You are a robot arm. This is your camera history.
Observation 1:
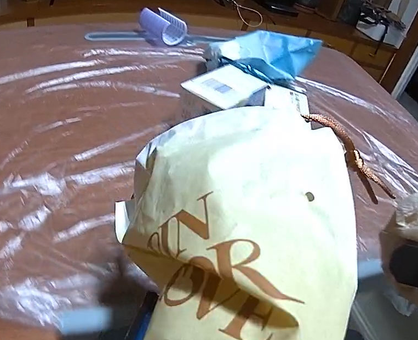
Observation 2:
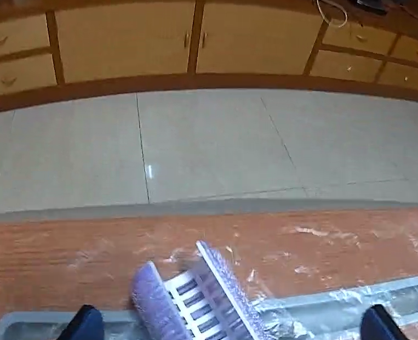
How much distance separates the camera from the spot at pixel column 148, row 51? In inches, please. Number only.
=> 54
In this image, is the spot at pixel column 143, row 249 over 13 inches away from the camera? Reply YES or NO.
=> NO.
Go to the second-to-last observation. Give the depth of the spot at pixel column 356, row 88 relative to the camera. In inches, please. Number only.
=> 19
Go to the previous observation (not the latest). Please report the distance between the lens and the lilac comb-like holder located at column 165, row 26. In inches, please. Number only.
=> 16
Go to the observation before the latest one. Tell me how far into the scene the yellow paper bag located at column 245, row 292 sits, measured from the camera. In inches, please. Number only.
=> 3
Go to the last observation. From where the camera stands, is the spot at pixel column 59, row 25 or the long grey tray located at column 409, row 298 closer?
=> long grey tray located at column 409, row 298
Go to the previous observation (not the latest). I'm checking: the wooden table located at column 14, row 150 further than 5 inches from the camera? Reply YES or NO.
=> YES.
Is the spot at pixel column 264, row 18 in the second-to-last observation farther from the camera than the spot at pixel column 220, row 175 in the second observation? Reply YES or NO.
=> YES.
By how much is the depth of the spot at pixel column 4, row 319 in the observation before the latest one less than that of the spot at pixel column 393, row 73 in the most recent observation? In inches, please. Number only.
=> 62
